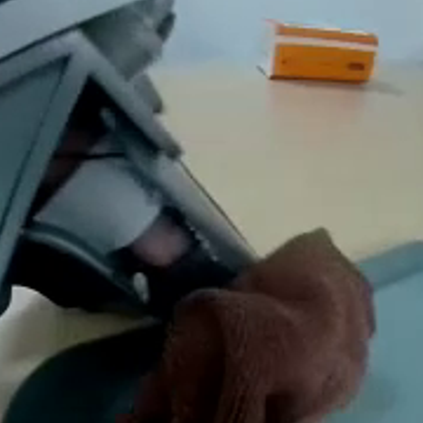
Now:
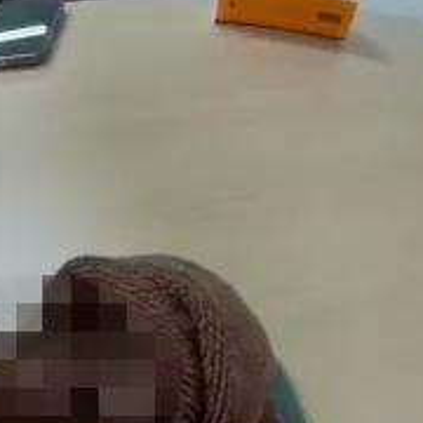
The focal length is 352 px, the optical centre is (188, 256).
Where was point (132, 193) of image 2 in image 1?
[305, 187]
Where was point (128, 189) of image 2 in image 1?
[299, 185]
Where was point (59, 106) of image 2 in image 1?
[202, 138]
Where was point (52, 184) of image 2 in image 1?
[242, 185]
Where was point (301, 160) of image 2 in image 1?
[393, 162]
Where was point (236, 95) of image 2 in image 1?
[323, 125]
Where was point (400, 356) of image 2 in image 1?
out of view
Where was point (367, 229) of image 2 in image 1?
out of view
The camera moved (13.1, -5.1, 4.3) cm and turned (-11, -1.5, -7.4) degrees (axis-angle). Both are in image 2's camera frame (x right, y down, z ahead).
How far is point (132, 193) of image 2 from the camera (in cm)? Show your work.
Match in image 1: (305, 187)
Lens distortion: small
Without the rotation = (305, 187) rotated by (11, 1.5, 7.4) degrees = (335, 130)
Disparity in x = 335 - 132 = 203 px
Pixels from centre = 335 - 188 = 147 px
Depth = (focal length * move right - pixels from centre * move ahead) / disparity = (352 * 13.1 - 147 * 4.3) / 203 = (4611.2 - 632.1) / 203 = 3979.1 / 203 = 19.6 cm
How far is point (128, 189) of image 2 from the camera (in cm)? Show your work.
Match in image 1: (299, 185)
Lens distortion: small
Without the rotation = (299, 185) rotated by (11, 1.5, 7.4) degrees = (329, 127)
Disparity in x = 329 - 128 = 201 px
Pixels from centre = 329 - 188 = 141 px
Depth = (focal length * move right - pixels from centre * move ahead) / disparity = (352 * 13.1 - 141 * 4.3) / 201 = (4611.2 - 606.3) / 201 = 4004.9 / 201 = 19.9 cm
